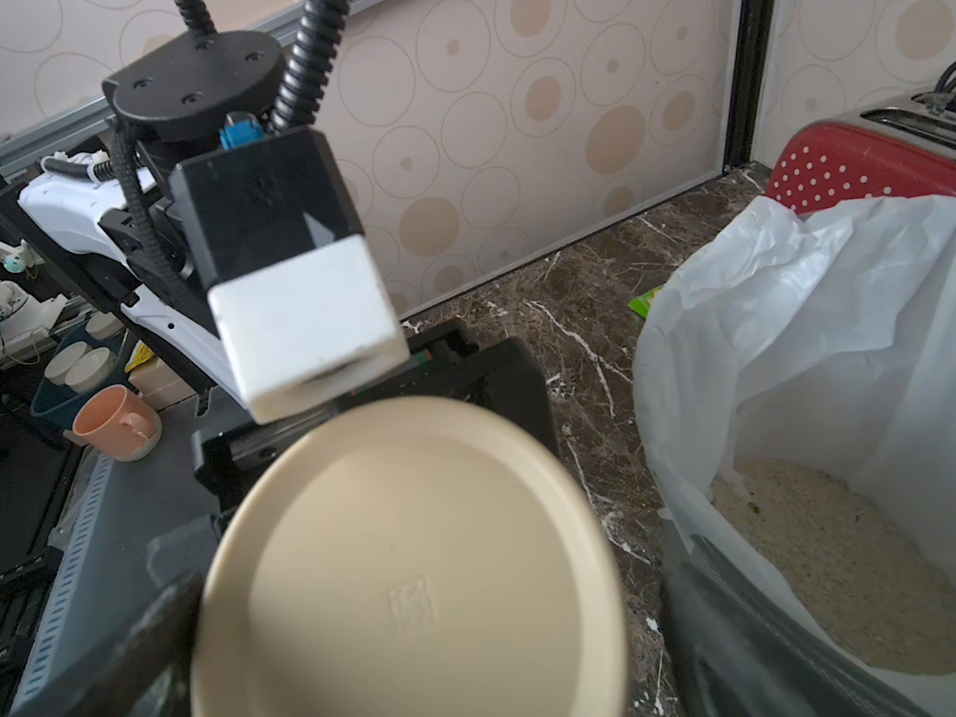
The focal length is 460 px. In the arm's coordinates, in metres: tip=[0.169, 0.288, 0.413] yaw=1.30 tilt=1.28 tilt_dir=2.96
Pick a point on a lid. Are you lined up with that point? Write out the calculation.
Lid: pixel (408, 584)
Going straight down, the gripper lands at: (439, 592)
Offset right in the picture: about -0.002 m
Offset up in the picture: about -0.003 m
Picture right, in the arm's axes = (cos(yaw), sin(yaw)) = (cos(1.30), sin(1.30)) = (0.267, 0.964)
Picture up, in the arm's axes = (-sin(yaw), cos(yaw)) = (-0.964, 0.267)
Move = offset right * picture right + offset up * picture up = -0.002 * (0.267, 0.964) + (-0.003) * (-0.964, 0.267) = (0.002, -0.003) m
Target = tip + move = (0.169, 0.288) + (0.002, -0.003) = (0.171, 0.285) m
Length of the move = sqrt(0.002^2 + (-0.003)^2) = 0.004 m
Lined up (within 0.02 m)? 0.004 < 0.02, so yes
